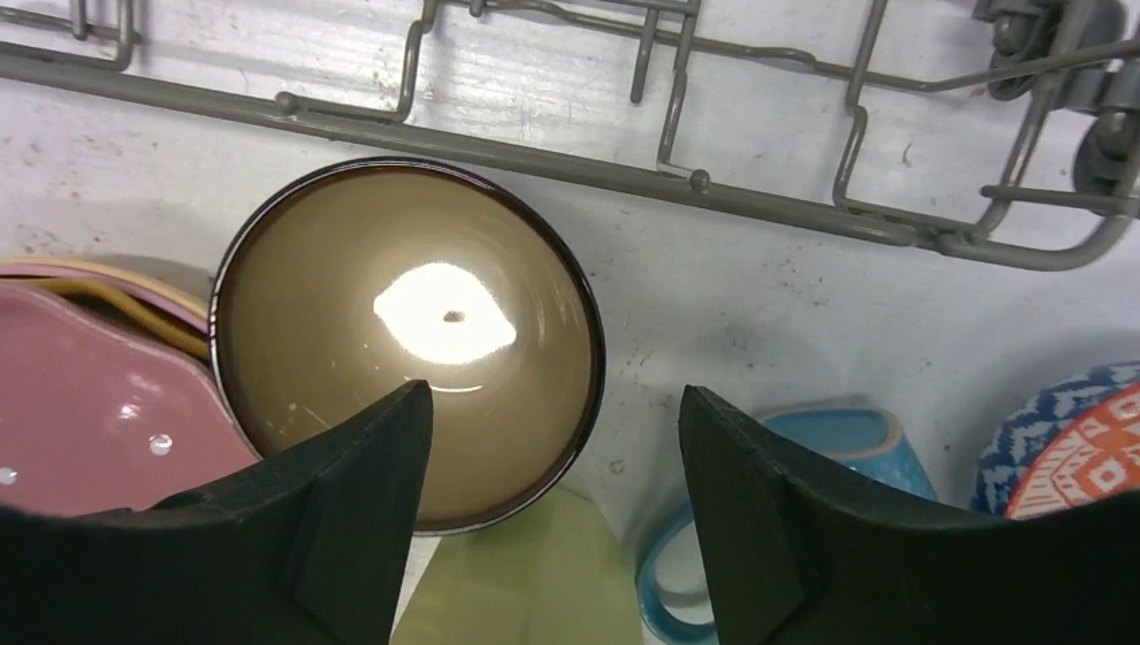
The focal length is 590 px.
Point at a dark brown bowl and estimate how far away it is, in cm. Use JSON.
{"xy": [401, 278], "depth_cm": 20.6}
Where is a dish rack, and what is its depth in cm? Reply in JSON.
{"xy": [1058, 36], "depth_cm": 13.9}
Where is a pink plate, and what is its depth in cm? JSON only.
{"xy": [120, 436], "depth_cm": 18.4}
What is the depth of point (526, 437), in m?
0.181
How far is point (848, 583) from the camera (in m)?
0.062
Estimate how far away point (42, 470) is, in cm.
19.0
